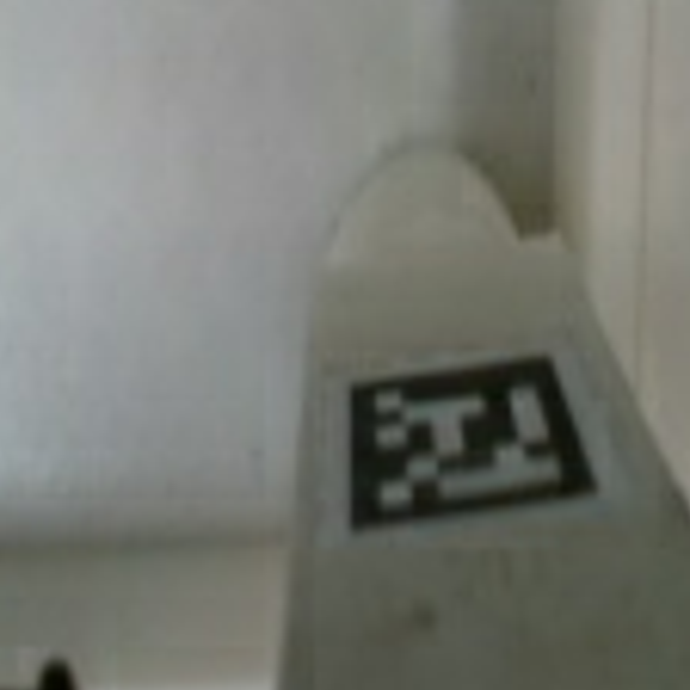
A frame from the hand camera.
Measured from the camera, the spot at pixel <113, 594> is 15 cm away.
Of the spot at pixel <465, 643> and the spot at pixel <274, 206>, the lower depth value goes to the spot at pixel <465, 643>.
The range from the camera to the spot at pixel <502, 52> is 14 cm.
